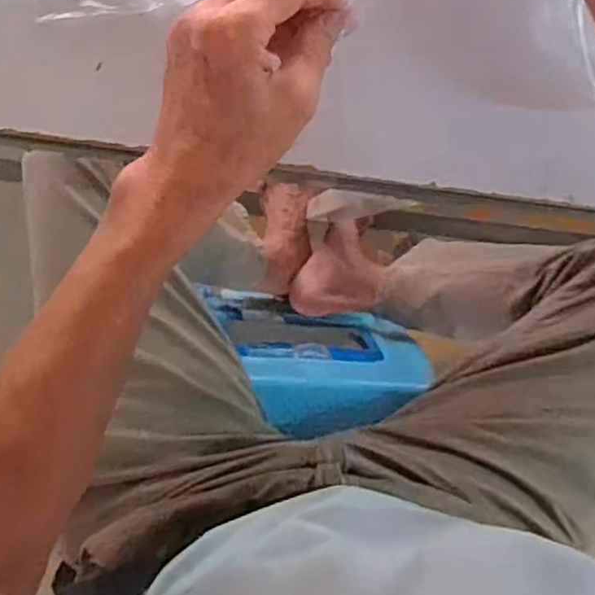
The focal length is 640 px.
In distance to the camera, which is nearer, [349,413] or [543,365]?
[543,365]

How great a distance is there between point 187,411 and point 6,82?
28.5 cm

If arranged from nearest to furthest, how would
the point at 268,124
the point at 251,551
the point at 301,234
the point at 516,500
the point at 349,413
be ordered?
the point at 268,124
the point at 251,551
the point at 516,500
the point at 349,413
the point at 301,234

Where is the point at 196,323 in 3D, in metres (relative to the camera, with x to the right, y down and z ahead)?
(-0.092, 0.016, 0.590)

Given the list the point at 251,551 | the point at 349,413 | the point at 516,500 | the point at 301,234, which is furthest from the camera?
the point at 301,234

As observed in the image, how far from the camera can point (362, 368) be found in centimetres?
70.3

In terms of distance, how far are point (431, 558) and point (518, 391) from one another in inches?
9.42

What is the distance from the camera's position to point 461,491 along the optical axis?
574mm

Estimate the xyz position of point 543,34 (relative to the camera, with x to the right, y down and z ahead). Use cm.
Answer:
(16.2, -17.5, 40.4)

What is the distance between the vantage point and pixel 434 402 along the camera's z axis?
614 mm

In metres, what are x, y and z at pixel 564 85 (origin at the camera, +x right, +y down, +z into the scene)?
(0.179, -0.145, 0.419)

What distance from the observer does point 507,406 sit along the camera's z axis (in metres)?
0.601

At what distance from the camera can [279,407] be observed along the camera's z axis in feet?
2.154

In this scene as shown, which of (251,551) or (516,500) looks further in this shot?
(516,500)

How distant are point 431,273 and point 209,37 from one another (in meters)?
0.577

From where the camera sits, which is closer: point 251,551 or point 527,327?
point 251,551

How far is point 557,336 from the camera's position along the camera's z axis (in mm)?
627

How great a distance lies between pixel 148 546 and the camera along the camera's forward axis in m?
0.484

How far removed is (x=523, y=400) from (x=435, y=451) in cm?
8.7

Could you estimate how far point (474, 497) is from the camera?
0.576 meters

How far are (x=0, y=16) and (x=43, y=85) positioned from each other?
56 mm

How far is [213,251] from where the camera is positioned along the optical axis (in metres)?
0.797

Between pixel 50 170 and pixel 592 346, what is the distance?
1.670 feet
